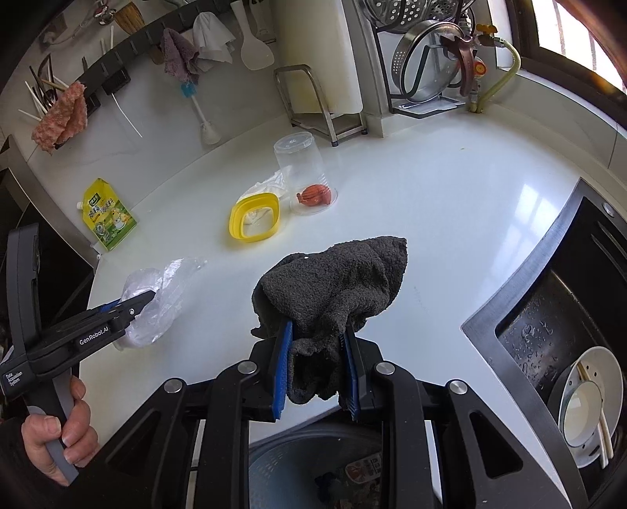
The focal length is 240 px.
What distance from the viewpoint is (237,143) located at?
1.716 ft

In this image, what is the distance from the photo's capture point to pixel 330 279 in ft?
0.394

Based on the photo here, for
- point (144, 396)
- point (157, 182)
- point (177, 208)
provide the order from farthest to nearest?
point (157, 182) → point (177, 208) → point (144, 396)

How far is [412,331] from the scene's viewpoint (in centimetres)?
18.8

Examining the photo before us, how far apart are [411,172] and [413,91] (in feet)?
0.485

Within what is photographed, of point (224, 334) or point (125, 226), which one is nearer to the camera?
point (224, 334)

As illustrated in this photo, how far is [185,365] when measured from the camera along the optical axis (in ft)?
0.736

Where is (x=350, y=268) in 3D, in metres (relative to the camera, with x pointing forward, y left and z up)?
(0.123, -0.018, -0.001)

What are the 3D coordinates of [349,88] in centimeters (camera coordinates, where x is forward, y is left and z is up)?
(27.9, -5.0, 26.1)

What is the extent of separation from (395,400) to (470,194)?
298 mm

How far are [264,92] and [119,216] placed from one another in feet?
1.592

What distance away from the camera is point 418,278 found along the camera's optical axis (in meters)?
0.215

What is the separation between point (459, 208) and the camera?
0.820 ft

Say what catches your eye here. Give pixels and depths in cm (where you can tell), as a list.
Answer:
- dark grey cloth [336, 278]: 12.1 cm
- black sink [556, 352]
- blue liner [297, 466]
- white bowl [591, 399]

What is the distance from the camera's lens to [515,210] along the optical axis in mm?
223

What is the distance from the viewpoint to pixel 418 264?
223mm

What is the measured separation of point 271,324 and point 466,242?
21.8 centimetres

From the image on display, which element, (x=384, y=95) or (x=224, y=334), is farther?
(x=384, y=95)
